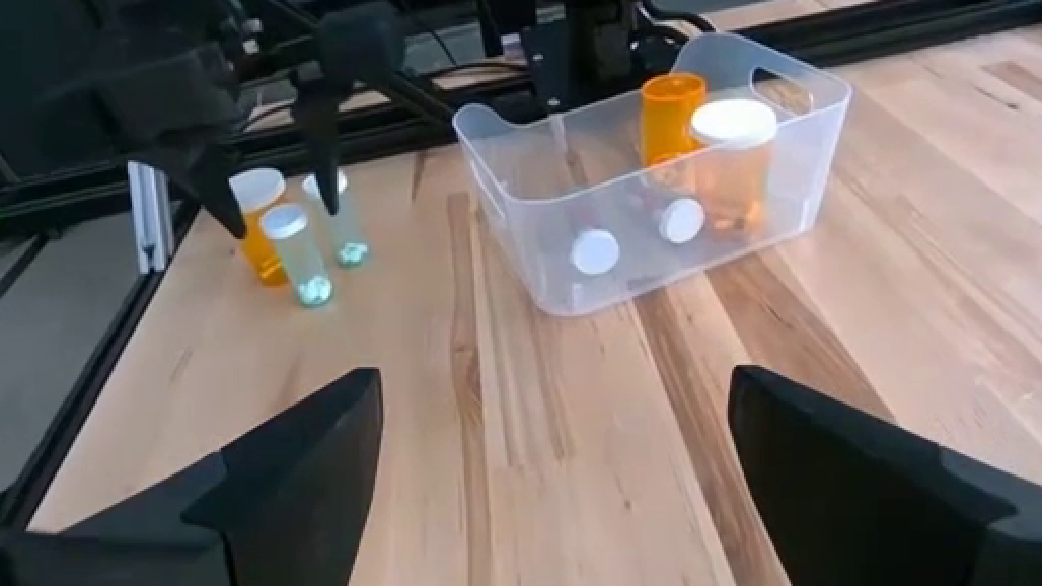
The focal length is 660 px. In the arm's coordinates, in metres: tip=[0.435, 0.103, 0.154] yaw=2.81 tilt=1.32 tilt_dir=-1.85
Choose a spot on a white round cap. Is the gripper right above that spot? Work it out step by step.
White round cap: at (594, 250)
Going straight down, the gripper lands: below the image
Gap right in the image ~ 0.014 m
Gap up in the image ~ 0.201 m
Image right, in the arm's axes = (cos(yaw), sin(yaw)) = (cos(2.81), sin(2.81)) = (-0.946, 0.326)
Image up, in the arm's axes = (-sin(yaw), cos(yaw)) = (-0.326, -0.946)
Move = gap right * image right + gap up * image up = 0.014 * (-0.946, 0.326) + 0.201 * (-0.326, -0.946) = (-0.079, -0.186) m
New position = tip + move = (0.435, 0.103) + (-0.079, -0.186) = (0.356, -0.083) m
Length of the move = sqrt((-0.079)**2 + (-0.186)**2) = 0.202 m
Lined up (within 0.02 m)? 0.202 >= 0.02, so no
